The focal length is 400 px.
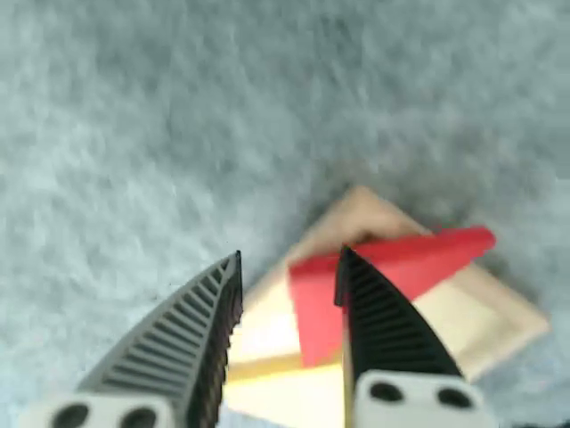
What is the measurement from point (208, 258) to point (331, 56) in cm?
7.9

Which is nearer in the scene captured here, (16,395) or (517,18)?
(517,18)

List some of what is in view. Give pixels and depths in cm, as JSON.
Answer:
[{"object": "red triangle", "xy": [401, 263], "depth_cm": 13.2}]

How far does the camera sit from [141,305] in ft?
0.505

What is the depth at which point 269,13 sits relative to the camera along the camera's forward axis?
0.332ft

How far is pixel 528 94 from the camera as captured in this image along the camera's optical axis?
0.122m

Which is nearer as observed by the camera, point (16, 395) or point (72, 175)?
point (72, 175)

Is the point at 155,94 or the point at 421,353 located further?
the point at 155,94

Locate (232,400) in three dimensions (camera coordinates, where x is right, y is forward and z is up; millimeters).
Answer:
(-23, 183, -84)

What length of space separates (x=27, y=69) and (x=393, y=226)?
0.116 meters

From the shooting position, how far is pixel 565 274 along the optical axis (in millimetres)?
173

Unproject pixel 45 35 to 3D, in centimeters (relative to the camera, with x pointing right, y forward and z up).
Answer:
(-5.8, 9.9, 4.4)

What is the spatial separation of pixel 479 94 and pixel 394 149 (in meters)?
0.029

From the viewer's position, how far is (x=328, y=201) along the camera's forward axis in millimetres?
136

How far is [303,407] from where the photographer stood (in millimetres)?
192

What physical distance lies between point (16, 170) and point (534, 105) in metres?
0.158

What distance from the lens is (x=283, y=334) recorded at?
172 millimetres

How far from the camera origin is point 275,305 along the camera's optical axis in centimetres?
15.6
